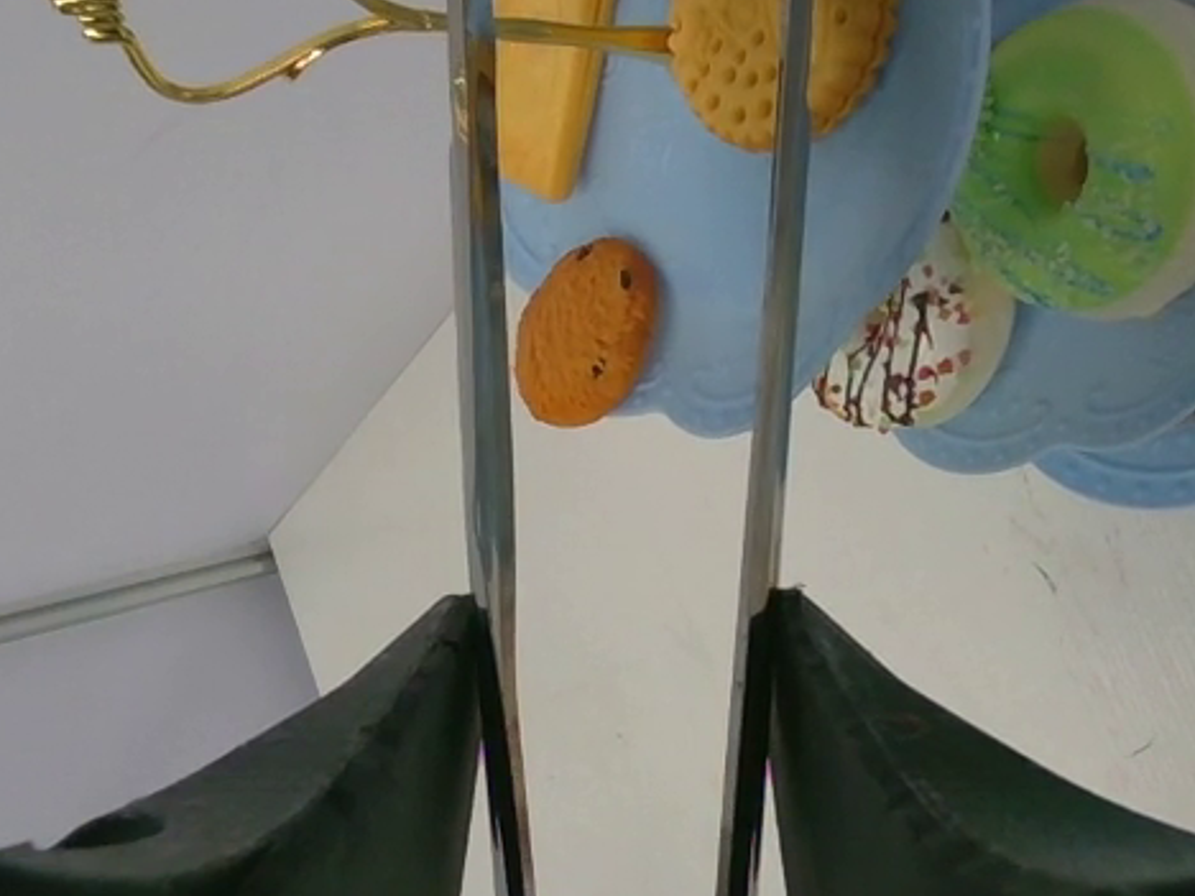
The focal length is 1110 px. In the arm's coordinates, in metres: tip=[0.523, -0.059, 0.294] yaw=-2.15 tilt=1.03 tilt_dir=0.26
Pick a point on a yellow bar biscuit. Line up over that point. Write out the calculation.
Yellow bar biscuit: pixel (550, 108)
Spot straight below the gripper: (1159, 443)
Offset right in the picture ≈ -0.104 m
Offset up in the picture ≈ 0.071 m
Picture right, in the arm's axes = (cos(yaw), sin(yaw)) = (cos(-2.15), sin(-2.15)) = (-0.547, -0.837)
Picture up, in the arm's axes = (-sin(yaw), cos(yaw)) = (0.837, -0.547)
Move = offset right × picture right + offset up × picture up = -0.104 × (-0.547, -0.837) + 0.071 × (0.837, -0.547) = (0.116, 0.048) m
New position = tip + move = (0.523, -0.059) + (0.116, 0.048) = (0.639, -0.011) m
Distance to move = √(0.116² + 0.048²) = 0.126 m
Lined up to begin with (within 0.02 m)? 0.126 ≥ 0.02, so no
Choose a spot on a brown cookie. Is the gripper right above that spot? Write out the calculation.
Brown cookie: pixel (586, 330)
Spot straight below the gripper: (1159, 443)
Offset right in the picture ≈ -0.082 m
Offset up in the picture ≈ 0.024 m
Picture right, in the arm's axes = (cos(yaw), sin(yaw)) = (cos(-2.15), sin(-2.15)) = (-0.547, -0.837)
Picture up, in the arm's axes = (-sin(yaw), cos(yaw)) = (0.837, -0.547)
Move = offset right × picture right + offset up × picture up = -0.082 × (-0.547, -0.837) + 0.024 × (0.837, -0.547) = (0.065, 0.056) m
New position = tip + move = (0.523, -0.059) + (0.065, 0.056) = (0.588, -0.003) m
Distance to move = √(0.065² + 0.056²) = 0.086 m
Lined up (within 0.02 m)? 0.086 ≥ 0.02, so no
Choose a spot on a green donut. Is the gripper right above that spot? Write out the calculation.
Green donut: pixel (1099, 154)
Spot straight below the gripper: (1159, 443)
Offset right in the picture ≈ -0.012 m
Offset up in the picture ≈ 0.060 m
Picture right, in the arm's axes = (cos(yaw), sin(yaw)) = (cos(-2.15), sin(-2.15)) = (-0.547, -0.837)
Picture up, in the arm's axes = (-sin(yaw), cos(yaw)) = (0.837, -0.547)
Move = offset right × picture right + offset up × picture up = -0.012 × (-0.547, -0.837) + 0.060 × (0.837, -0.547) = (0.057, -0.023) m
New position = tip + move = (0.523, -0.059) + (0.057, -0.023) = (0.580, -0.082) m
Distance to move = √(0.057² + (-0.023)²) = 0.061 m
Lined up (within 0.02 m)? 0.061 ≥ 0.02, so no
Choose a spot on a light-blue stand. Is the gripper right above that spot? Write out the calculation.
Light-blue stand: pixel (879, 164)
Spot straight below the gripper: (1159, 443)
Offset right in the picture ≈ -0.011 m
Offset up in the picture ≈ 0.059 m
Picture right, in the arm's axes = (cos(yaw), sin(yaw)) = (cos(-2.15), sin(-2.15)) = (-0.547, -0.837)
Picture up, in the arm's axes = (-sin(yaw), cos(yaw)) = (0.837, -0.547)
Move = offset right × picture right + offset up × picture up = -0.011 × (-0.547, -0.837) + 0.059 × (0.837, -0.547) = (0.055, -0.023) m
New position = tip + move = (0.523, -0.059) + (0.055, -0.023) = (0.578, -0.082) m
Distance to move = √(0.055² + (-0.023)²) = 0.060 m
Lined up (within 0.02 m)? 0.060 ≥ 0.02, so no
